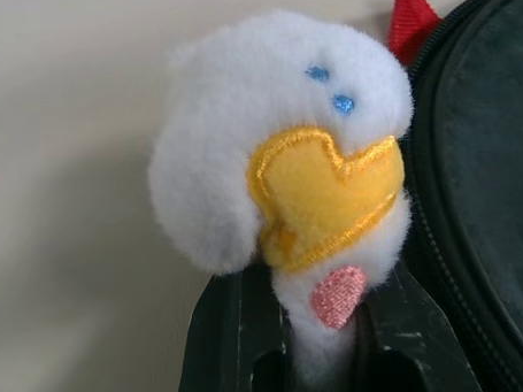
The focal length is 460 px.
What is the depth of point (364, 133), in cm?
6.7
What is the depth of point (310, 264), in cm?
6.4
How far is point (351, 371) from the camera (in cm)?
6.7
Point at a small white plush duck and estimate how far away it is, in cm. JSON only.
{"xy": [283, 167], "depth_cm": 6.4}
